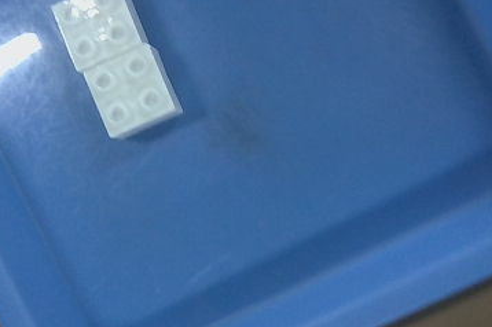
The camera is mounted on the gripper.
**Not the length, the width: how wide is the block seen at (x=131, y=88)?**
0.033 metres.

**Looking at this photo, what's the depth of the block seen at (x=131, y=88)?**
0.275 metres.

